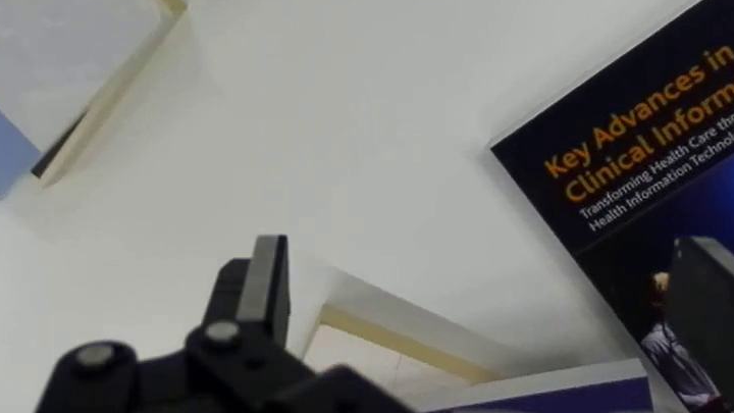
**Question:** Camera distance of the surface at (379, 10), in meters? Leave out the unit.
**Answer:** 0.360

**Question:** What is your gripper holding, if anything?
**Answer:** Nothing, it seems; the jaws are open

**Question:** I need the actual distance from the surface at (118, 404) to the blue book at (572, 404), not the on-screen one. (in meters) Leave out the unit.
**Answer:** 0.316

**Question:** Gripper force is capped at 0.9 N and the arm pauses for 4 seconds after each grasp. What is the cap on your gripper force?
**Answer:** My gripper force is capped at 0.9 N.

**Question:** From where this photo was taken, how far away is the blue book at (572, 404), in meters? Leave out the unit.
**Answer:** 0.371

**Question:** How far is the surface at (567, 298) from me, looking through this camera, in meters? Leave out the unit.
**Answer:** 0.393

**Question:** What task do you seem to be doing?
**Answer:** Handling or picking up books

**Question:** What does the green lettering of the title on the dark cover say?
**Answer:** The title lettering is orange, not green; it starts "Key Advances in"

